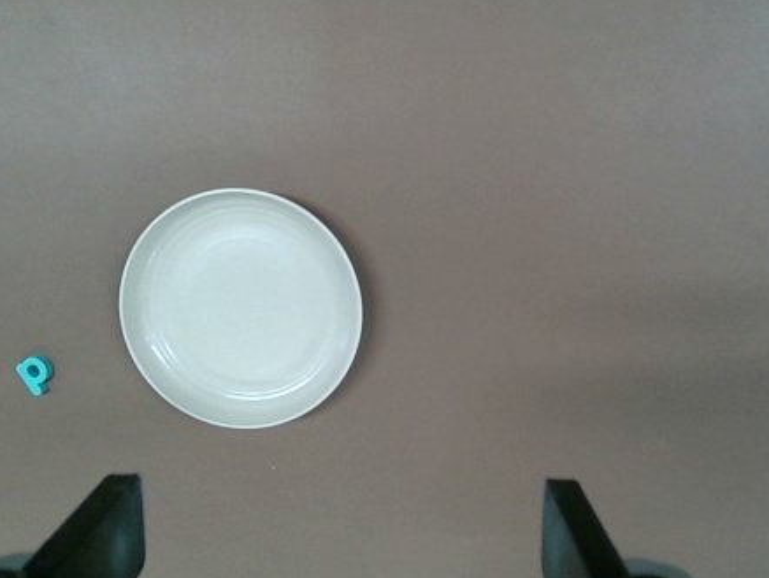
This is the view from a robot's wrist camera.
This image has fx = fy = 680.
Do you know how far the fingertips are from the plate at (239, 287) in centimeters? 41.8 cm
